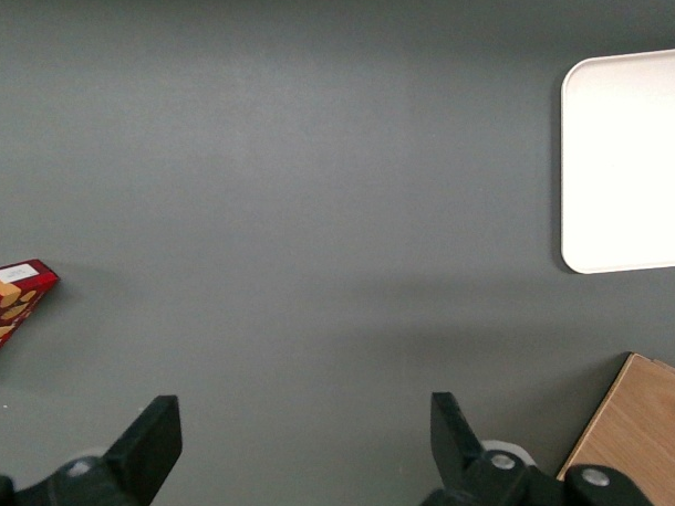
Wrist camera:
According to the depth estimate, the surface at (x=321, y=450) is 0.62 meters from the camera.
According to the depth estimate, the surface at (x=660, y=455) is 0.49 meters from the camera.
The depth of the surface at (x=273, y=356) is 0.59 meters.
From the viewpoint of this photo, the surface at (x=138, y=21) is 0.53 meters away.
